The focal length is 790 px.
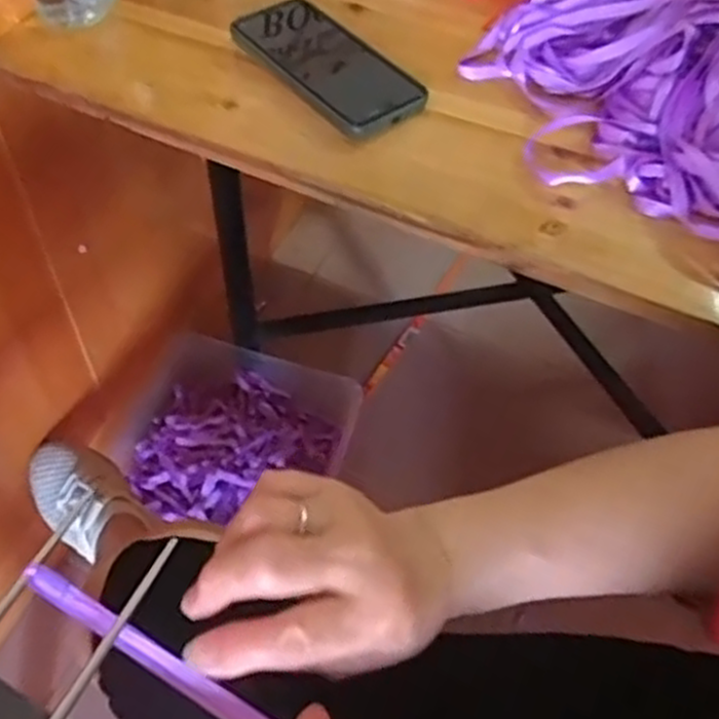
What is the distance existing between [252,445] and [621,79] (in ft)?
2.351

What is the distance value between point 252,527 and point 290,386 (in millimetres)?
842

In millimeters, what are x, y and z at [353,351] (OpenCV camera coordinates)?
(-12, -18, 1436)

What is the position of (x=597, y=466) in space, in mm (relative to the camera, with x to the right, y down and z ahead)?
(127, 55, 451)

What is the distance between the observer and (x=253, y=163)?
1.798 ft

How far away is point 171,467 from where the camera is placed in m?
1.108

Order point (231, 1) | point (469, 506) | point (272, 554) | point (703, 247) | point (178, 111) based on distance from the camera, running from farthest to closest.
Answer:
point (231, 1), point (178, 111), point (703, 247), point (469, 506), point (272, 554)

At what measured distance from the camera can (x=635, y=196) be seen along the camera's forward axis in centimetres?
52.3

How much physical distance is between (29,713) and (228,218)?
682mm

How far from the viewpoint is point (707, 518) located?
0.429 metres

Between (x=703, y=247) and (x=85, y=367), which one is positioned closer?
(x=703, y=247)

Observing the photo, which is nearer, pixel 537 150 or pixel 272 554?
pixel 272 554

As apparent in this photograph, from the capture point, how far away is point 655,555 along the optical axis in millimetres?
432

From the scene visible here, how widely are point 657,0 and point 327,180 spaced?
11.06 inches

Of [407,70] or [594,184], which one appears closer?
[594,184]

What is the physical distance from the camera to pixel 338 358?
144.1cm

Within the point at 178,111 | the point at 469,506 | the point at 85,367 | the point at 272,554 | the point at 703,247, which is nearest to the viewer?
the point at 272,554

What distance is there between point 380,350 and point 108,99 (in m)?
0.898

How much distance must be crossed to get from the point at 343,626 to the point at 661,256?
0.309 metres

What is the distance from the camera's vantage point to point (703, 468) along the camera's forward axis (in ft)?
1.429

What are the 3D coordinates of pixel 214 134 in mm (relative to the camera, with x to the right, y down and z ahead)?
(-107, -165, 556)

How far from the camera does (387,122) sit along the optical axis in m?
0.553

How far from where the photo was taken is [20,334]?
0.804 m
